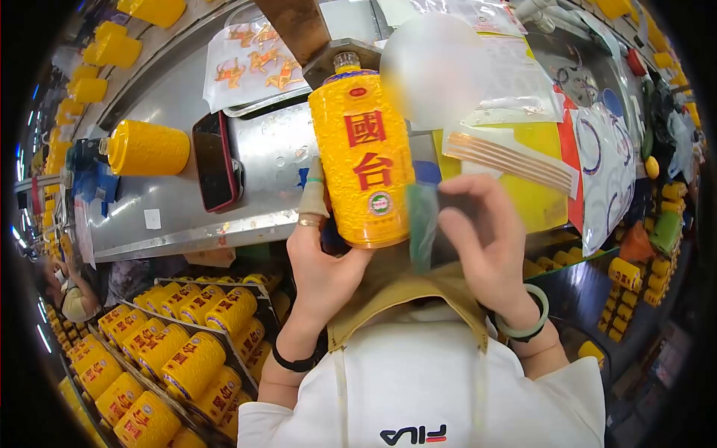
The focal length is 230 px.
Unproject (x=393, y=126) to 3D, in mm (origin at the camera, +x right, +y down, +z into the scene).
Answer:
(23, -75, 182)

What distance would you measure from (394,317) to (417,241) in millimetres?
141

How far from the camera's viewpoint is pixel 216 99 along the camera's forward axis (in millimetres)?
290

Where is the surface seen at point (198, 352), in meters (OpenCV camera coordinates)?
(-0.327, 0.265, 0.299)

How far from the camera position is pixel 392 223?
0.654 feet

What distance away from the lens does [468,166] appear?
0.289m

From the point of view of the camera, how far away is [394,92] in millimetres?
287

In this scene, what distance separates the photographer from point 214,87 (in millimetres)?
287

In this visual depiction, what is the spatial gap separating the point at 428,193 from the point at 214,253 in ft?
2.317

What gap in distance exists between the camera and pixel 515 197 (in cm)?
29.3

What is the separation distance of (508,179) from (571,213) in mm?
169

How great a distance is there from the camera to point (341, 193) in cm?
20.0

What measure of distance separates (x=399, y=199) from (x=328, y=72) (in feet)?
0.522

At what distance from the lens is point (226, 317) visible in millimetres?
426

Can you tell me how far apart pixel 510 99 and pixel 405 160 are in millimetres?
246

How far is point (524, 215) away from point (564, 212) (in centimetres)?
10.0

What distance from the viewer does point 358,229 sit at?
0.205m

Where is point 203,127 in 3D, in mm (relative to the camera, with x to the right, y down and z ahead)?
(-282, -156, 304)
